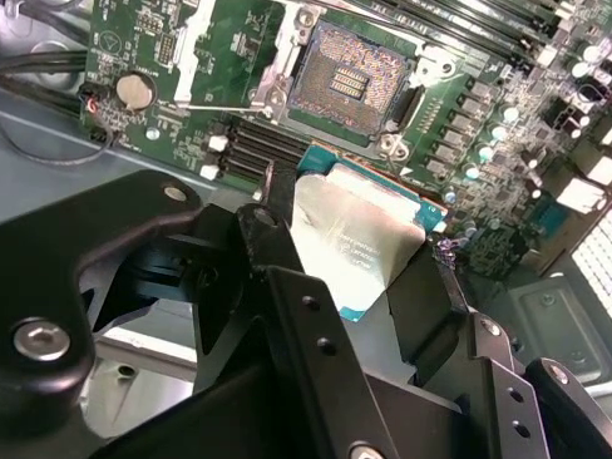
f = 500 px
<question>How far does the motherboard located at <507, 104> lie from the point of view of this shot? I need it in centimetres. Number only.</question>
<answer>28.7</answer>
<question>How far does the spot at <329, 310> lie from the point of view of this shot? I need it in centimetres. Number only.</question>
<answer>8.7</answer>
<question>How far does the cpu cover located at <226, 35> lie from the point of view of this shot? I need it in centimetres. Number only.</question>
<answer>27.7</answer>
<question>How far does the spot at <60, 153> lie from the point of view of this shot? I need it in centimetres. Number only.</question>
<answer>29.0</answer>
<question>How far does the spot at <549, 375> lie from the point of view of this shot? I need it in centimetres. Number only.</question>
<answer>10.5</answer>
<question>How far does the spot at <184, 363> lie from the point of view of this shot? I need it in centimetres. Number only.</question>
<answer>20.7</answer>
